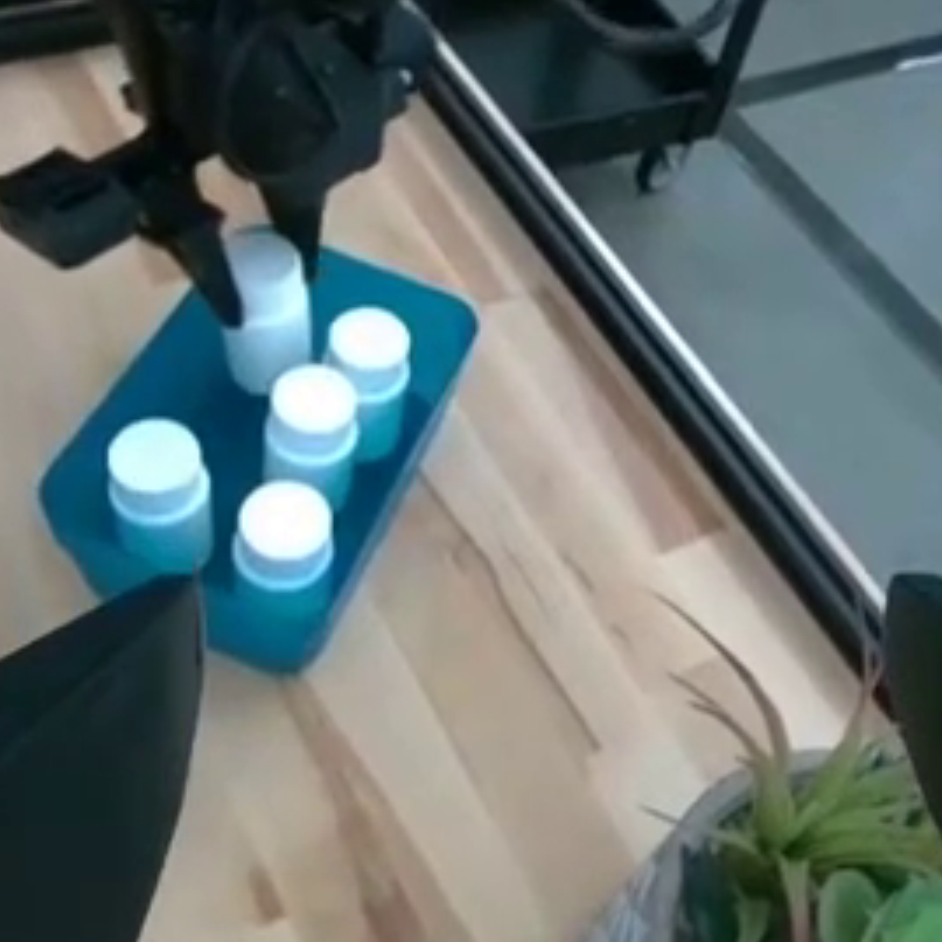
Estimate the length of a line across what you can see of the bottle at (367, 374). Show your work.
Physical span ≈ 7.0 cm
Edge pixels: (367, 309), (367, 460)
Span in pixels = 460 - 309 = 151 px
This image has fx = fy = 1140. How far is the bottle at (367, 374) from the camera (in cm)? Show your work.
Distance = focal length * physical span / span in pixels = 1140 * 7.0 / 151 = 52.8 cm
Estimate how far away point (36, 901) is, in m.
0.07
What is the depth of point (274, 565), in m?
0.43
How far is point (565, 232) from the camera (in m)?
0.66
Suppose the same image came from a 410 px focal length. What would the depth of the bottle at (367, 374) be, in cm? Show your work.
Distance = focal length * physical span / span in pixels = 410 * 7.0 / 151 = 19.0 cm
